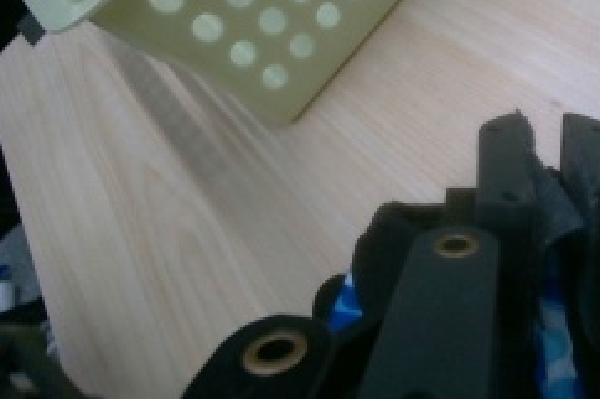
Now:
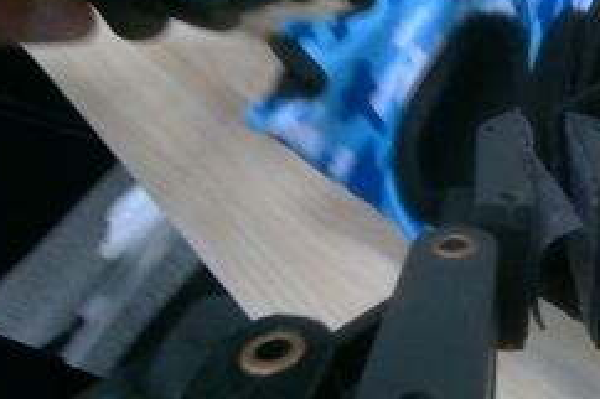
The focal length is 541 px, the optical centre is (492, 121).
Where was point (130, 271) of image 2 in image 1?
hidden
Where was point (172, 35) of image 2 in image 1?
[119, 145]
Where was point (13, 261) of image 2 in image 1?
hidden
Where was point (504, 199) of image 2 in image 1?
on the gripper
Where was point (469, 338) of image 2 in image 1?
on the gripper
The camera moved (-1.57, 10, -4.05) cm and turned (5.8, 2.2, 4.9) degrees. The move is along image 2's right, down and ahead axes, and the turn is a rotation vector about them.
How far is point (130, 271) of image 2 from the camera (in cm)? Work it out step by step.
In image 1: hidden, so can't triangulate
Estimated depth ≈ 118.8 cm
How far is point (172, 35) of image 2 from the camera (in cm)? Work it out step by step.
In image 1: (119, 145)
Lens distortion: small
Corrected for the turn = (119, 145) rotated by (-5.8, -2.2, -4.9) degrees = (88, 236)
Shift in y = 236 - 35 = 201 px
Pixels from centre = 236 - 121 = 115 px
Depth = (focal length * move down - pixels from centre * move ahead) / shift = (541 * 10 - 115 * (-4.05)) / 201 = (5410 - (-465.75)) / 201 = 5875.75 / 201 = 29.2 cm
